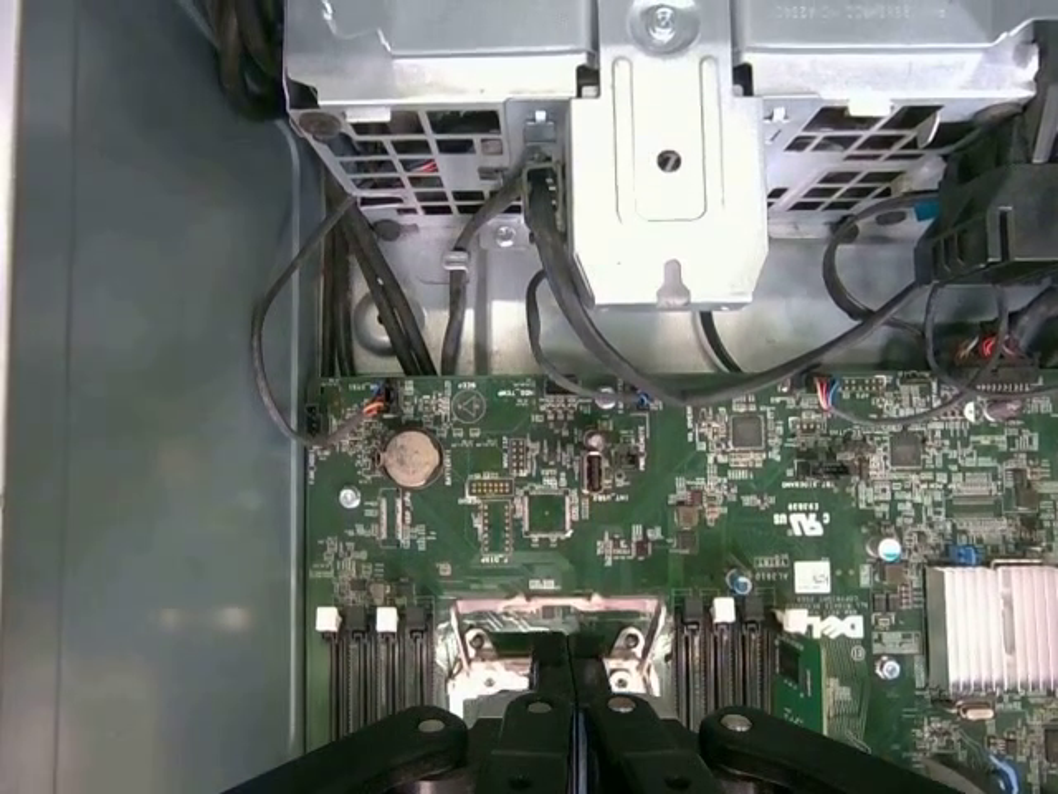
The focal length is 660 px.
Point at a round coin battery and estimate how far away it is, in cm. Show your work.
Pixel: (410, 459)
Endpoints: (389, 434), (433, 478)
Apparent span = √((433 - 389)² + (478 - 434)²) = 62 px
Physical span ≈ 2.3 cm
Depth = focal length · physical span / apparent span = 660 · 2.3 / 62 = 24.5 cm
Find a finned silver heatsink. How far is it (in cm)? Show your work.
Pixel: (991, 626)
Endpoints: (991, 568), (994, 694)
Apparent span = √((994 - 991)² + (694 - 568)²) = 126 px
Physical span ≈ 4.3 cm
Depth = focal length · physical span / apparent span = 660 · 4.3 / 126 = 22.5 cm
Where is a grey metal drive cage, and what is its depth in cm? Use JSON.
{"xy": [670, 149], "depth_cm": 16.3}
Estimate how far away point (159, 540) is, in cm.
14.6
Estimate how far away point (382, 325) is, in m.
0.254
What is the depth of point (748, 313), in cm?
25.6
